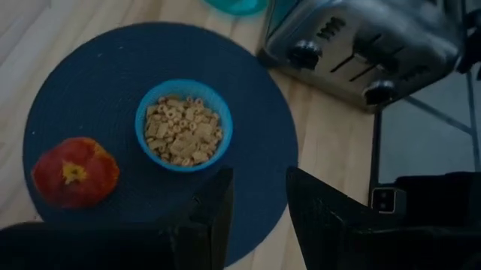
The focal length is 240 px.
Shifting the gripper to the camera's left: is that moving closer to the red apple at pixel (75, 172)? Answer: Yes
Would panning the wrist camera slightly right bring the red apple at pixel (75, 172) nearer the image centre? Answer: No
